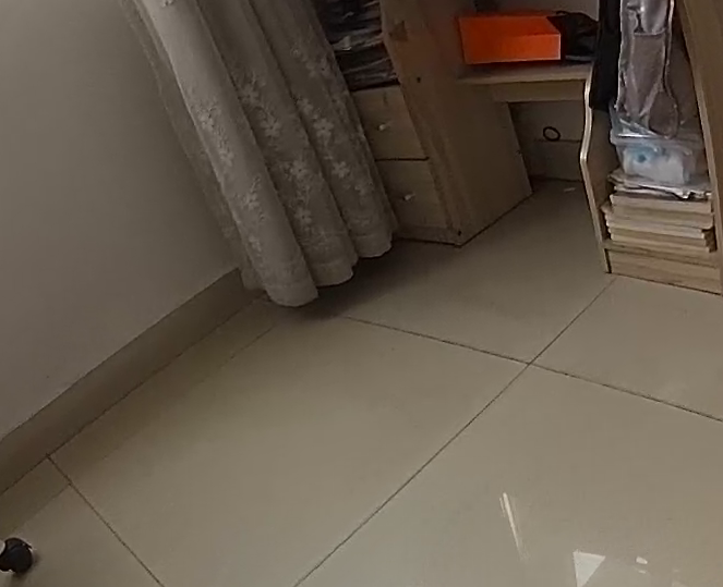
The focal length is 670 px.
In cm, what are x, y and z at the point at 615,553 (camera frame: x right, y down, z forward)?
(27.5, 26.2, 63.9)

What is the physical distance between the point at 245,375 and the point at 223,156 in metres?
0.409

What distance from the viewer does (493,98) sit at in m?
1.438

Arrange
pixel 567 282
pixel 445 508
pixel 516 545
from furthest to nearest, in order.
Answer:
1. pixel 567 282
2. pixel 445 508
3. pixel 516 545

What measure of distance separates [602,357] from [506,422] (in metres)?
0.185

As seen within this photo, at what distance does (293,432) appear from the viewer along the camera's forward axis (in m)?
1.029

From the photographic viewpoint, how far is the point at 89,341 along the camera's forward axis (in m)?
1.313

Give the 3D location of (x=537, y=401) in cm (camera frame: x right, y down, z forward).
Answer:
(24.5, 14.2, 90.7)

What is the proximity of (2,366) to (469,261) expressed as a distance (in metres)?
0.953

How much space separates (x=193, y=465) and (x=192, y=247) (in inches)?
22.26

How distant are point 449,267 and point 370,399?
41.6cm

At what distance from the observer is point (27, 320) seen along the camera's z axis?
122.6 cm

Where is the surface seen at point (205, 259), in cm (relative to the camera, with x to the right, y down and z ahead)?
(-34.0, -8.2, 146.6)

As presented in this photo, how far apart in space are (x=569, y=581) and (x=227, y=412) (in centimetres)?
69.5

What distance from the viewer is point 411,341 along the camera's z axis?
114.7 cm

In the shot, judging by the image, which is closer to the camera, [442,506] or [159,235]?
[442,506]

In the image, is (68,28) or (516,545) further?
(68,28)

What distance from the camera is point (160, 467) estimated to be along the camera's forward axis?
106.9cm

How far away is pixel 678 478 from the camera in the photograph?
697 mm

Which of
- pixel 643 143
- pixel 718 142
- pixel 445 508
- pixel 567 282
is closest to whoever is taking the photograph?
pixel 445 508

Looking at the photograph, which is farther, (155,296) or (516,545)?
(155,296)

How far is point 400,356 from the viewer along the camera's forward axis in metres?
1.120

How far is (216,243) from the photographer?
4.857ft
